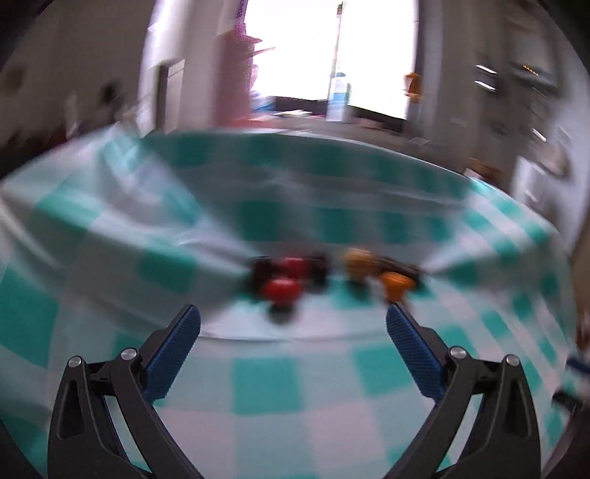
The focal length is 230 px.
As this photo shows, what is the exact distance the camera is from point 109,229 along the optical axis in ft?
0.50

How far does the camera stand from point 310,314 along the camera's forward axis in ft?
0.79

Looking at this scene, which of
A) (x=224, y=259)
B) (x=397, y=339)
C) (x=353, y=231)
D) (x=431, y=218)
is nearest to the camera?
(x=397, y=339)

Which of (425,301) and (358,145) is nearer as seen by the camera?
(425,301)

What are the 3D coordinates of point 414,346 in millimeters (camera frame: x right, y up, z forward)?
(49, -43, 77)

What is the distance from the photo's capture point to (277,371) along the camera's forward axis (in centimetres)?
17.3

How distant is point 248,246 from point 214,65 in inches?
18.81

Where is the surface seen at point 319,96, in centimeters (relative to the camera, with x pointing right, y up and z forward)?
(12.5, 72.6, 96.2)

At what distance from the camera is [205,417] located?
0.12 meters

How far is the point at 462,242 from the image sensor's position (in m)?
0.34

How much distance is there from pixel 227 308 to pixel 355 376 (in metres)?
0.15

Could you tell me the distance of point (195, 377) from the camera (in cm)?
15.4

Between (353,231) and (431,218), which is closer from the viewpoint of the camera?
(353,231)

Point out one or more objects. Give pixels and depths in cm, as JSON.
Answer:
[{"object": "orange fruit", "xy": [396, 283], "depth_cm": 25.4}, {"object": "red fruit", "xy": [280, 289], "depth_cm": 23.4}, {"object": "checked cloth", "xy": [295, 386], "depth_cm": 16.3}]

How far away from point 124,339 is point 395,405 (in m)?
0.24

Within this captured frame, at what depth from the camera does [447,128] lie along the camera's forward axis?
91.9 centimetres

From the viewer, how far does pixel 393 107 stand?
98.1 cm

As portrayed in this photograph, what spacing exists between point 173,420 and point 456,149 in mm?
1420
